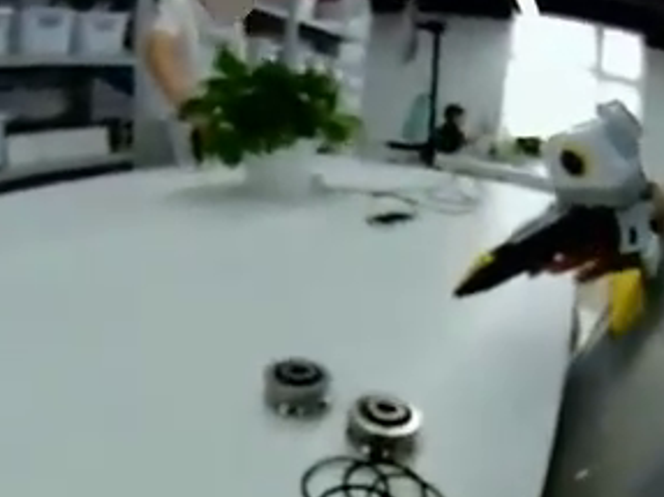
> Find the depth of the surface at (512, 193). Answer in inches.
Roughly 63.8 in
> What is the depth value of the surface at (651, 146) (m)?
Roughly 4.156 m
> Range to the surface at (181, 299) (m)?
Roughly 0.439 m
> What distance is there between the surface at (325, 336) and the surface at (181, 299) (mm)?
Roughly 143 mm
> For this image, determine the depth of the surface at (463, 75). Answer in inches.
Roughly 192.5 in
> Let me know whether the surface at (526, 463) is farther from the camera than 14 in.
No
